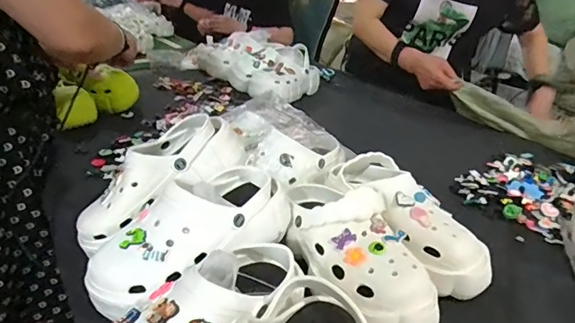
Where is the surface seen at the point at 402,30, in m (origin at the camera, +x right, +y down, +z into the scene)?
(0.318, -0.363, 1.239)

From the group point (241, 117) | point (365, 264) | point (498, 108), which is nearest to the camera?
point (365, 264)

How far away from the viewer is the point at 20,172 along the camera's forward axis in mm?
763

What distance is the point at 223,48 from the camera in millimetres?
1387

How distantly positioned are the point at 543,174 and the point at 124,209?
74.9 centimetres

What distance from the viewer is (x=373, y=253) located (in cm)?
51.2

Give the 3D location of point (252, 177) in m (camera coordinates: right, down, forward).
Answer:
(-0.047, 0.021, 0.598)

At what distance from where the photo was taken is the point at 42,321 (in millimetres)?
851

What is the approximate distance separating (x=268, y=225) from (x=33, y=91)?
19.27 inches

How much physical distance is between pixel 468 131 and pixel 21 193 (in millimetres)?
1055

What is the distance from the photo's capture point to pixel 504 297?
0.548 metres

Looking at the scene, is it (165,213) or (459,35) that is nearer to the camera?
(165,213)

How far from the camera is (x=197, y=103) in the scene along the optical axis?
3.766 feet

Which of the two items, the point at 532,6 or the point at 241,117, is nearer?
the point at 241,117

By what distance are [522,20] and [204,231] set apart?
113.2 centimetres

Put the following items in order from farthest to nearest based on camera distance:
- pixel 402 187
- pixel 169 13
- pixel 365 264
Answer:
pixel 169 13, pixel 402 187, pixel 365 264

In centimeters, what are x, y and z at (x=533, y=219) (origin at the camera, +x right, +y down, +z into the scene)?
(39.7, 9.4, 71.7)

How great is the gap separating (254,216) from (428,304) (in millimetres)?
221

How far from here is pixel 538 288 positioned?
1.864ft

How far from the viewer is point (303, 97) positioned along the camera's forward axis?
1.254 metres

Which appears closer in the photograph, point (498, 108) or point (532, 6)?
point (498, 108)

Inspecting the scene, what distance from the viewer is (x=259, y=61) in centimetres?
125.5

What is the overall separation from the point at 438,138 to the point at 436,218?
645 mm
